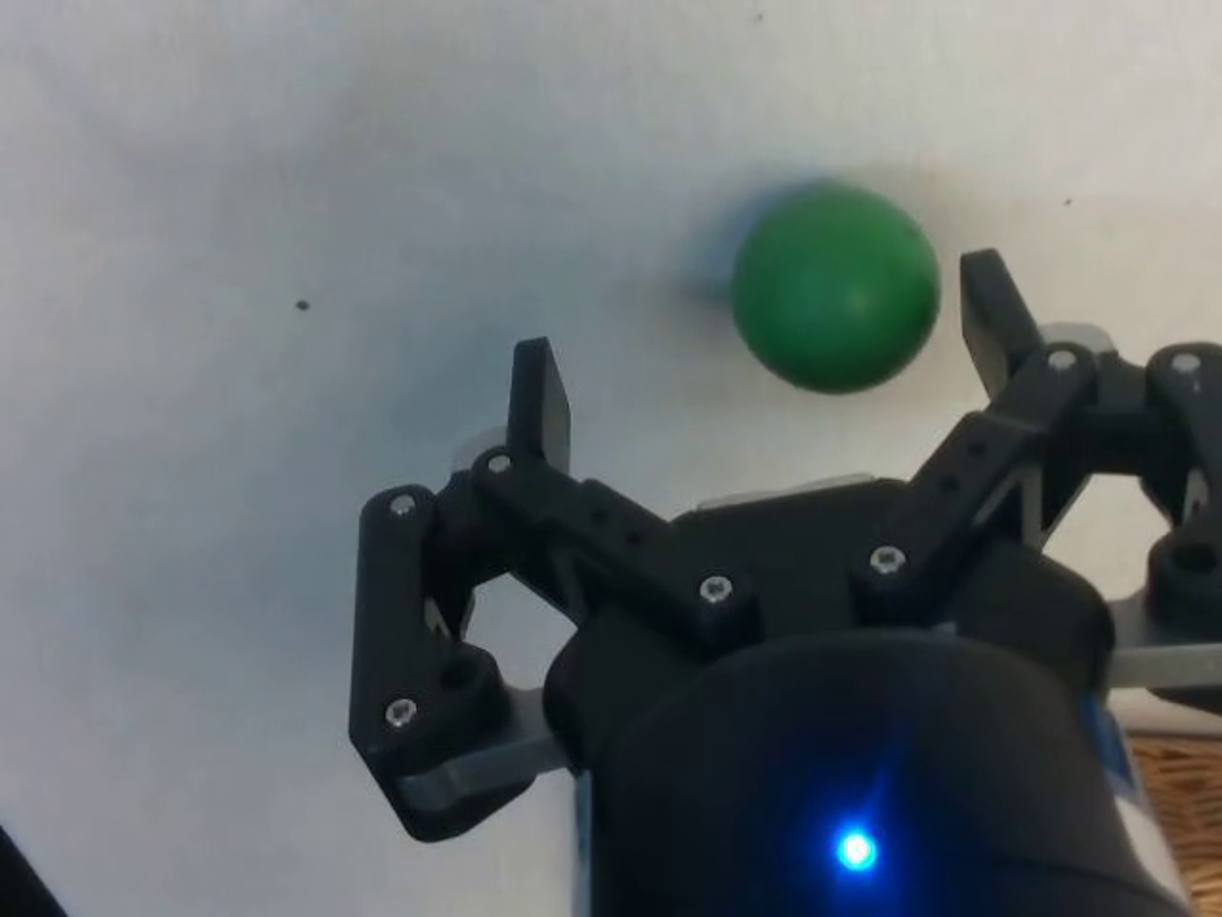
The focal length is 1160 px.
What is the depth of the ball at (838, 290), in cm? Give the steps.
Actual size ~ 4.4 cm
Endpoints: (735, 250), (933, 327)
Apparent size = sqrt((933 - 735)**2 + (327 - 250)**2) = 212 px
Depth = focal length * actual size / apparent size = 1160 * 4.4 / 212 = 24.1 cm
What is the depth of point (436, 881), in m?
0.464
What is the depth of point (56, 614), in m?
0.360
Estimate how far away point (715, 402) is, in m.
0.295
